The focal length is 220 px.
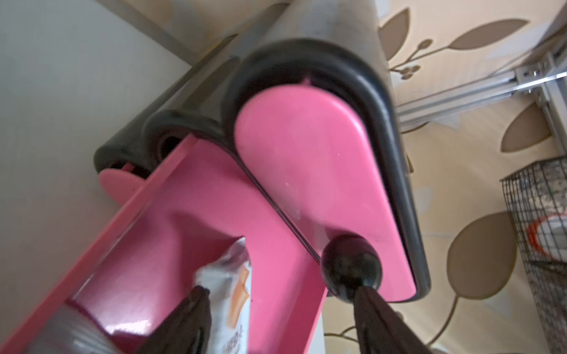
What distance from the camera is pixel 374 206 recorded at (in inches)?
3.74

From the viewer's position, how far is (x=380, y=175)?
8.4cm

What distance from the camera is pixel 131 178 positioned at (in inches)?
4.71

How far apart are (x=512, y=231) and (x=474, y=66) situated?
25.7 cm

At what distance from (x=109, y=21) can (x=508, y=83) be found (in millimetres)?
555

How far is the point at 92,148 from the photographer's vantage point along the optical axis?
0.153 m

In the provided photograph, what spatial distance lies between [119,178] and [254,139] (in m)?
0.094

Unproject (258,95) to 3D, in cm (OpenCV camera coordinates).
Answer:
(-0.9, -2.6, 7.2)

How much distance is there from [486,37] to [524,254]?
1.025ft

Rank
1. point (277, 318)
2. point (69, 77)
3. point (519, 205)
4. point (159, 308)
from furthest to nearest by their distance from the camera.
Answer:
point (519, 205), point (277, 318), point (69, 77), point (159, 308)

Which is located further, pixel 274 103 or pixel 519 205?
pixel 519 205

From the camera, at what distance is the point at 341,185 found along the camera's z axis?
9.1 centimetres

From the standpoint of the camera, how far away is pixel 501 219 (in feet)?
1.181

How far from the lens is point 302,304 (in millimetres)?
200

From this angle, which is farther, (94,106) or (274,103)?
(94,106)

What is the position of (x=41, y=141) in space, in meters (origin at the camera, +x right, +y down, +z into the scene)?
(-0.148, -0.021, 0.132)

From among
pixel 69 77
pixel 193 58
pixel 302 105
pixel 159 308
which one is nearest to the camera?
pixel 302 105

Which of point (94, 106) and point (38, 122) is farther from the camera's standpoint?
point (94, 106)

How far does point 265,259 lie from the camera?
0.173m

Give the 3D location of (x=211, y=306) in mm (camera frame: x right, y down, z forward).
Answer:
(-44, 74, 133)

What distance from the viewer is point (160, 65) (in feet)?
0.691

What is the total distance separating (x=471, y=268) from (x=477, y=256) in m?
0.021

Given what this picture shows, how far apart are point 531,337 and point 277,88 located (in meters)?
0.520
